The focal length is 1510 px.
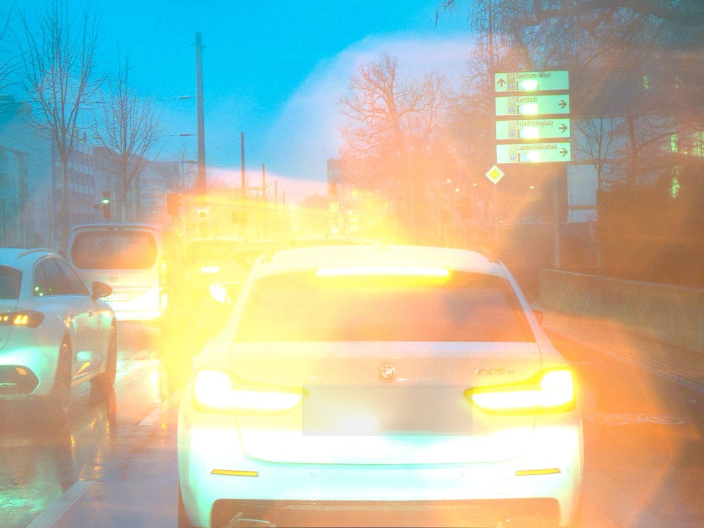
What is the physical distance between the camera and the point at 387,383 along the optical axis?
612 cm

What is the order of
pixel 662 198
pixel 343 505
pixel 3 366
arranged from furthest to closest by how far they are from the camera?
pixel 662 198 → pixel 3 366 → pixel 343 505

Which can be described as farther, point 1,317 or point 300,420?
point 1,317

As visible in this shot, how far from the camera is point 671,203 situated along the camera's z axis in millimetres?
29109

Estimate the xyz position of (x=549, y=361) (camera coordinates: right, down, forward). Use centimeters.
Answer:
(81, 40, 621)

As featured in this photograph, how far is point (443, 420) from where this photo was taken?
613 centimetres

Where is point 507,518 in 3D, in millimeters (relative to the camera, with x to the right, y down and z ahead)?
(629, 1019, 6093)

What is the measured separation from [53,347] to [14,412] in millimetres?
622

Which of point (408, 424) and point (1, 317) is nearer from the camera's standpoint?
point (408, 424)

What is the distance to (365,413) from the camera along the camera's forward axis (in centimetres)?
614

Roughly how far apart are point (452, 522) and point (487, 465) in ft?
0.88

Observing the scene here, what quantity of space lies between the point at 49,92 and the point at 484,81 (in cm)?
1378

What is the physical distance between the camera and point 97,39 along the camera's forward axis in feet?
112

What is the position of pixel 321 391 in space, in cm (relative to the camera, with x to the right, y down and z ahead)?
(-12, 51, 612)

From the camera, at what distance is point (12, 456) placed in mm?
12014

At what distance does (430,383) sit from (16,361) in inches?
257

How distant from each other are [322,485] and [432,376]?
62cm

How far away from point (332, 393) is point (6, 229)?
6570mm

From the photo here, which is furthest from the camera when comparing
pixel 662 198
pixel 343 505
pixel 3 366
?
pixel 662 198

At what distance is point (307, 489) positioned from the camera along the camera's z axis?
6.07 m

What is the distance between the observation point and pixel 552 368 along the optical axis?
6.14 m

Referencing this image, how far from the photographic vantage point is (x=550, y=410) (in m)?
6.16

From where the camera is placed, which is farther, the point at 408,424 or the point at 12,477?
the point at 12,477
